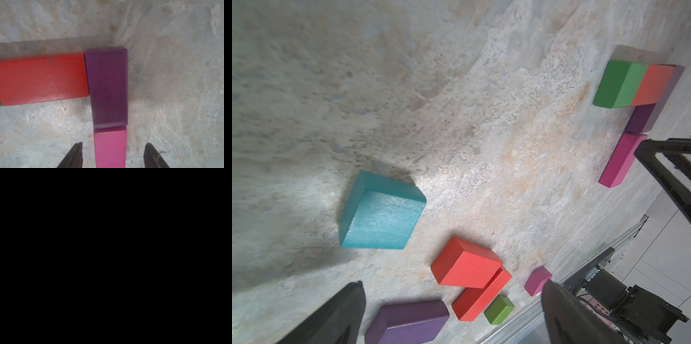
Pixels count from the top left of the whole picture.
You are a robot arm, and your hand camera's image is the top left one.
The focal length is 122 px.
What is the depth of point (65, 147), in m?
0.125
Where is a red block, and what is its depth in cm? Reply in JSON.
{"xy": [38, 80], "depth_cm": 8.3}
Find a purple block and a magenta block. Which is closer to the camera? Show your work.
Purple block: pixel (107, 86), depth ≈ 9.0 cm
Magenta block: pixel (110, 151), depth ≈ 11.1 cm
Comparison: 9.0 < 11.1
Closer to the camera: purple block
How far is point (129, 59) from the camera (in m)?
0.102
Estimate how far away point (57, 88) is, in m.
0.086
